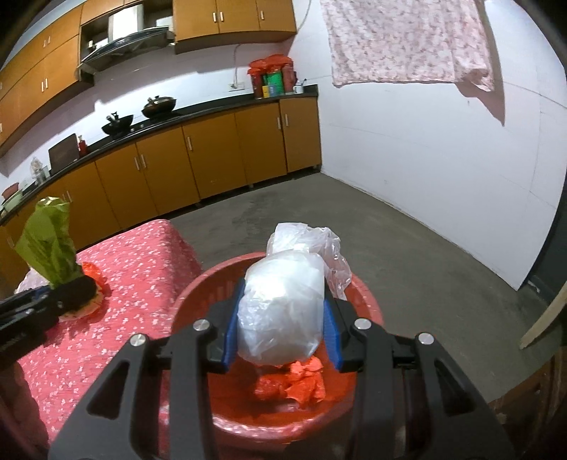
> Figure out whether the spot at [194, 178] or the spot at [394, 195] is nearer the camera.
the spot at [394, 195]
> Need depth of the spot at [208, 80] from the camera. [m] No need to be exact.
about 1.7 m
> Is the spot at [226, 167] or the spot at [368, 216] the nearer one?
the spot at [368, 216]
